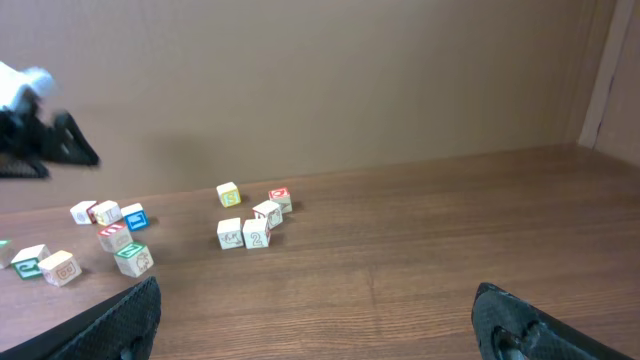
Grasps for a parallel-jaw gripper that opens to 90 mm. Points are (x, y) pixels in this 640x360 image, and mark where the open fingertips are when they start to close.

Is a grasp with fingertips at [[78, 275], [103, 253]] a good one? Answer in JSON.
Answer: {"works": false, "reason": "slips"}

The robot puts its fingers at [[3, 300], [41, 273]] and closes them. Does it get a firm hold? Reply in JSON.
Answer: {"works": false, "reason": "misses"}

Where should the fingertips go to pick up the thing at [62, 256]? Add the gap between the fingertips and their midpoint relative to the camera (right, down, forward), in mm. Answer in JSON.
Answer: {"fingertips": [[35, 291], [85, 258]], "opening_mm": 65, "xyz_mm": [-336, 124, 424]}

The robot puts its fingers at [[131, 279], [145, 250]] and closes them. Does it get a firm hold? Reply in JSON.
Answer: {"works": true}

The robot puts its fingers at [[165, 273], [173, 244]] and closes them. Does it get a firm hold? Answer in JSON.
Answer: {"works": false, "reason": "misses"}

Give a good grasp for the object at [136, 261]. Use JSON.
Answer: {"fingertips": [[115, 281], [158, 250]]}

